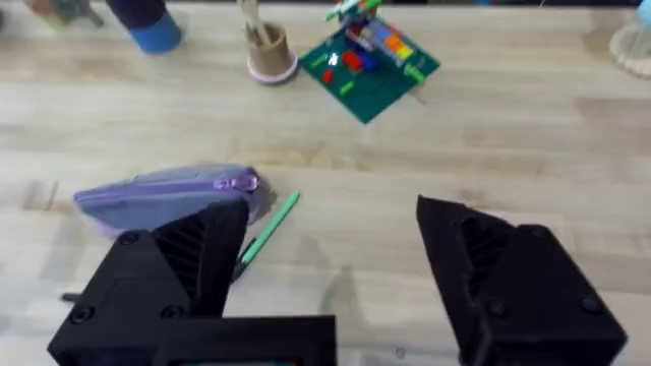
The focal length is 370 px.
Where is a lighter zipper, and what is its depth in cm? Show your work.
Location: (185, 186)
Edges: (77, 206), (265, 190)
Apparent size = sqrt((265 - 77)**2 + (206 - 190)**2) = 189 px
Actual size ~ 22.8 cm
Distance = focal length * actual size / apparent size = 370 * 22.8 / 189 = 44.6 cm
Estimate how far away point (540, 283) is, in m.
0.115
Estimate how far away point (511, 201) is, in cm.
48.0
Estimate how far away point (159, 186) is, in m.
0.426
